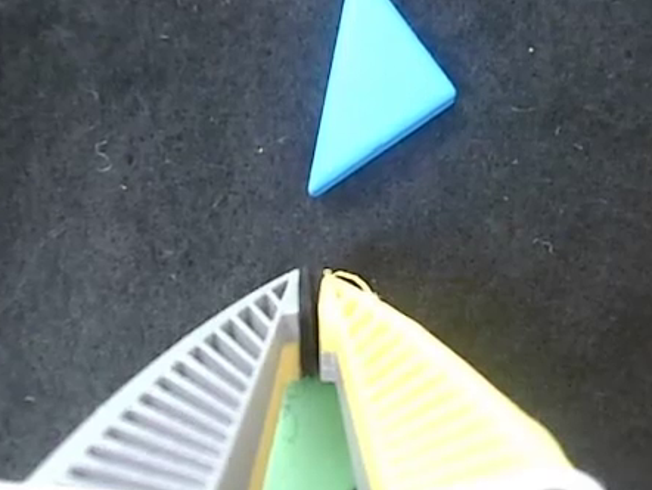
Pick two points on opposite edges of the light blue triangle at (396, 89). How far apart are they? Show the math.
Physical span ≈ 2.4 cm
Edges: (327, 76), (455, 101)
Span in the image = sqrt((455 - 327)^2 + (101 - 76)^2) = 130 px
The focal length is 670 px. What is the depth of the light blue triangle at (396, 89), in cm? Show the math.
Distance from the camera = focal length * physical span / span in the image = 670 * 2.4 / 130 = 12.4 cm
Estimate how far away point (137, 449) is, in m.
0.09
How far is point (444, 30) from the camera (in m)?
0.14
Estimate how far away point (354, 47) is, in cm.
12.7
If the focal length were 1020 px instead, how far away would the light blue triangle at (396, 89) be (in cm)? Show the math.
Distance from the camera = focal length * physical span / span in the image = 1020 * 2.4 / 130 = 18.8 cm
